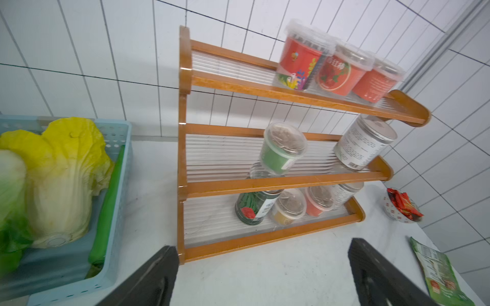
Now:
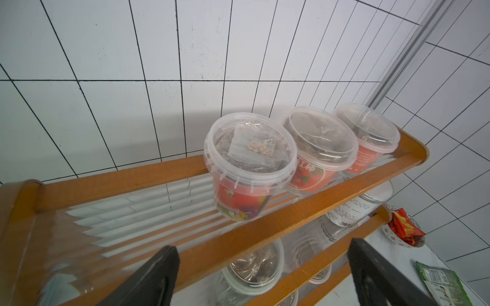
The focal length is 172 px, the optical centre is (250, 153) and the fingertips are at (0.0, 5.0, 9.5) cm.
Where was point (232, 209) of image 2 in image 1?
[290, 75]
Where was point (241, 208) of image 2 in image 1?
[297, 73]
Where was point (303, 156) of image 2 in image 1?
[337, 55]
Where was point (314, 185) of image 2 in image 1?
[340, 85]
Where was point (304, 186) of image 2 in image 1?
[333, 86]
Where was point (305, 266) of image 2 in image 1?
[317, 175]
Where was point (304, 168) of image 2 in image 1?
[336, 68]
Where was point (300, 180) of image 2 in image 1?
[331, 80]
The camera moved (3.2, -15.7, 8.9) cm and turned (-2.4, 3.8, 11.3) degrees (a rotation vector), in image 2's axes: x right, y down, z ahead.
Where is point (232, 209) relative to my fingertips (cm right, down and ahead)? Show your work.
Match in image 1: (290, 75)
Lens distortion: small, but non-square pixels can throw off triangulation
Depth by eye ≈ 13.9 cm
Right of the camera ≈ -1.5 cm
Down from the camera ≈ 4.3 cm
From the fingertips = (right, down, depth) − fingertips = (-1.5, 4.3, 13.9) − (0.0, 5.0, 9.5) = (-1.5, -0.7, 4.4) cm
Would closing now pinch that exact spot? no
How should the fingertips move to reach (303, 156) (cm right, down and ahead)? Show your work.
Match in image 1: (337, 55)
Lens distortion: small, but non-square pixels can throw off triangulation
Depth by eye ≈ 14.6 cm
Right of the camera = (x − centre x) × depth ÷ focal length = (303 − 250) × 14.6 ÷ 172 = 4.5 cm
Down from the camera = (y − centre y) × depth ÷ focal length = (156 − 153) × 14.6 ÷ 172 = 0.3 cm
From the fingertips = (right, down, depth) − fingertips = (4.5, 0.3, 14.6) − (0.0, 5.0, 9.5) = (4.5, -4.7, 5.1) cm
Would closing now pinch that exact spot? no
